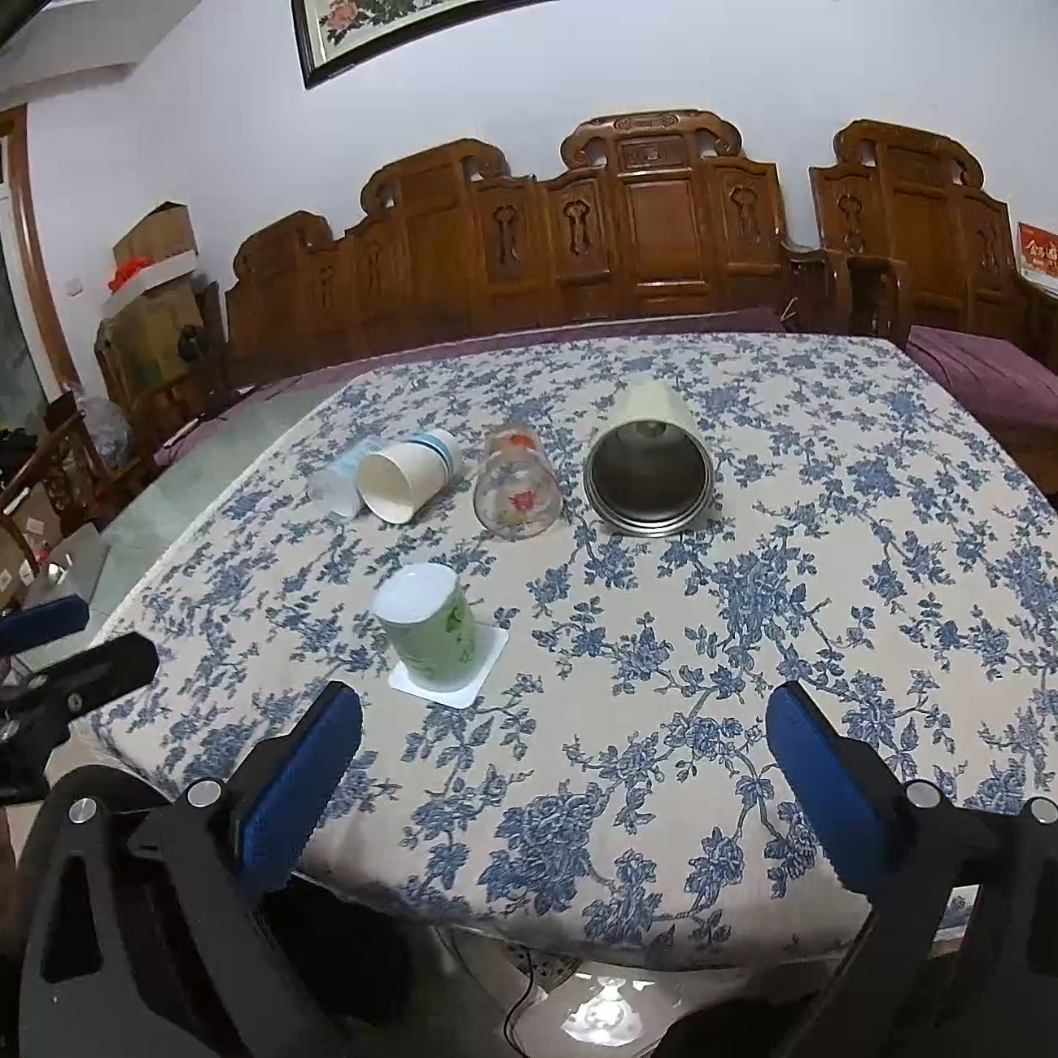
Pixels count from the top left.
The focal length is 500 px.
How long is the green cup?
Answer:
Measured along its longest side, the green cup is about 7.6 cm.
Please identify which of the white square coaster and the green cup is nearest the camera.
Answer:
Of the green cup and the white square coaster, the one nearer the lens is the green cup.
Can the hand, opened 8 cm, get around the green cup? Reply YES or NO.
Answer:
YES
